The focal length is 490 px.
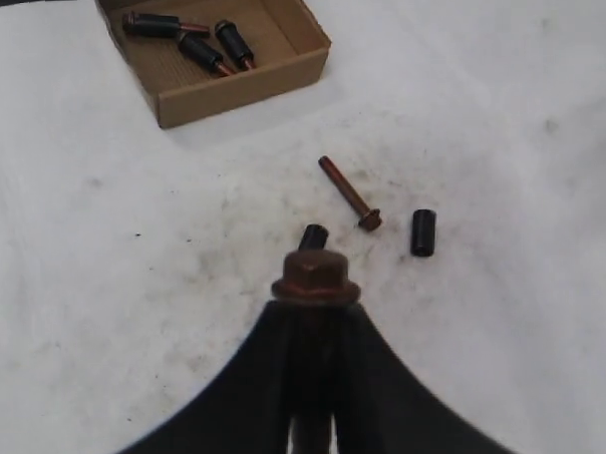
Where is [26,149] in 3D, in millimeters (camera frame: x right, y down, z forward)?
(-206, -58, 370)

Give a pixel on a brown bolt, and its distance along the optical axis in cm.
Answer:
(315,282), 10.7 cm

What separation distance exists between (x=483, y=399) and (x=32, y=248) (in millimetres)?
319

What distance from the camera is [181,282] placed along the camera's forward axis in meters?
0.344

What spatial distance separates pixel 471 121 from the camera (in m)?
0.456

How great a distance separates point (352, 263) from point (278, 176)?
91 mm

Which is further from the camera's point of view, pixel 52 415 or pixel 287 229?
pixel 287 229

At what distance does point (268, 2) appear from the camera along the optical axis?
47.0 cm

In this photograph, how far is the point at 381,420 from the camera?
72 millimetres

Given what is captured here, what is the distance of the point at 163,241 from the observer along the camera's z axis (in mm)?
355

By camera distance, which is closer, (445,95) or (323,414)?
(323,414)

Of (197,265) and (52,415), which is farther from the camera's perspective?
(197,265)

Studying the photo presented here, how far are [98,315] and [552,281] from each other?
1.096 ft

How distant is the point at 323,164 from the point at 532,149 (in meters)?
0.199

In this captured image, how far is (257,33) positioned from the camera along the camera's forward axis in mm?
458

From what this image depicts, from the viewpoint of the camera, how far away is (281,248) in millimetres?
368

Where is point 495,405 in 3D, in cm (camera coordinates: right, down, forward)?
(12.9, 11.9, 34.2)

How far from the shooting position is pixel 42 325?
1.036ft
